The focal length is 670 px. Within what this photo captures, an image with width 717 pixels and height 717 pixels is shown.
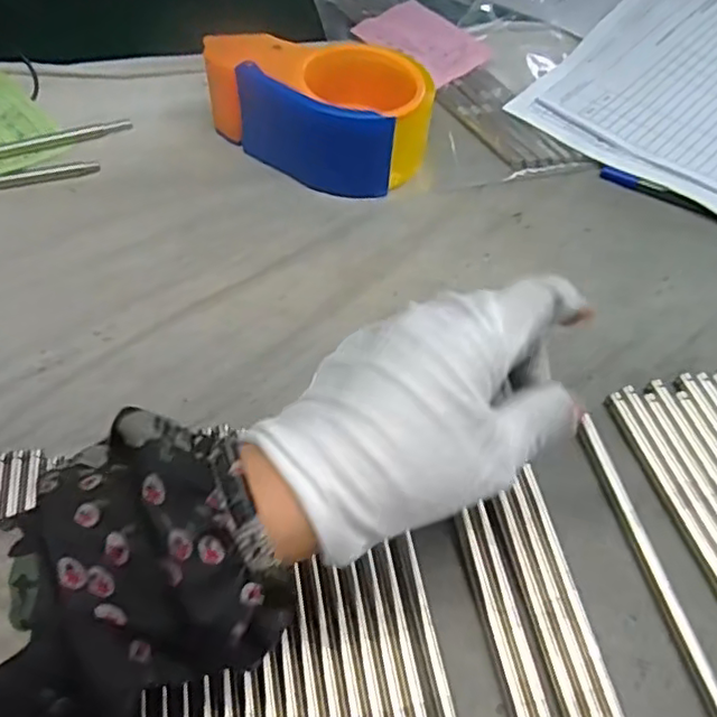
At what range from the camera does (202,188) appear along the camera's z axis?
0.432m

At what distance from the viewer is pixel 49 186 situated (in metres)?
0.428

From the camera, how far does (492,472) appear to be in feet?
0.711

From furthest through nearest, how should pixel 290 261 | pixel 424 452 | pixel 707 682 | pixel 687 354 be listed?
pixel 290 261 → pixel 687 354 → pixel 707 682 → pixel 424 452

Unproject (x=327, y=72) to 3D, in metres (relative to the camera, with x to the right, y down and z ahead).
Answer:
(-0.019, -0.177, 0.416)

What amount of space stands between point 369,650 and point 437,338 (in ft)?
0.434

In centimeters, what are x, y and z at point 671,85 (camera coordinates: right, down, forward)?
(22.7, -19.7, 48.7)

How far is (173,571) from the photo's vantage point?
18.2 centimetres

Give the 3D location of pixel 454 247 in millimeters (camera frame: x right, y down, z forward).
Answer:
(57, -67, 404)

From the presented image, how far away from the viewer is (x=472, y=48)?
20.20 inches

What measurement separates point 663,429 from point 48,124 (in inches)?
17.35

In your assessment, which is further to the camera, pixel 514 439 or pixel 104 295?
pixel 104 295

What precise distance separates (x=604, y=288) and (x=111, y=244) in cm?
28.9

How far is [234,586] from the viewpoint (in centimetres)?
19.1

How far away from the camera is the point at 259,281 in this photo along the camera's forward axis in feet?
1.266

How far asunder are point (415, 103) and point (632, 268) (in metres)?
0.163

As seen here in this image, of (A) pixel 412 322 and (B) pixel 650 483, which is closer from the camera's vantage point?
(A) pixel 412 322

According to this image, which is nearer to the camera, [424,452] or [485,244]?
[424,452]

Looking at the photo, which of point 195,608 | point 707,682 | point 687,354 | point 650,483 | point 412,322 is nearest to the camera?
point 195,608

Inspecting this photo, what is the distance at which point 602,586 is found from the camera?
0.944ft

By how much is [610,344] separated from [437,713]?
0.672 ft

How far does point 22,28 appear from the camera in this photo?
2.554ft

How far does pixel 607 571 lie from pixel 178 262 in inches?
10.99
